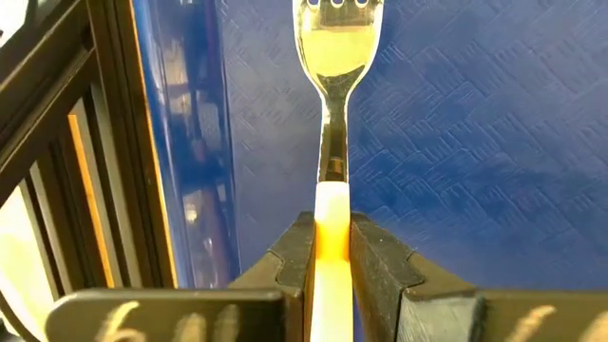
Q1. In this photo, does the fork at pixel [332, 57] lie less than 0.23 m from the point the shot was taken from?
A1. Yes

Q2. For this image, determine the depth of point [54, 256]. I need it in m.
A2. 0.174 m

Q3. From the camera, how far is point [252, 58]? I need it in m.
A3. 0.126 m

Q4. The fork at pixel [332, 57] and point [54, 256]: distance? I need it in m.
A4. 0.191 m

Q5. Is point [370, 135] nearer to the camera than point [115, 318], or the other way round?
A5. Point [115, 318]

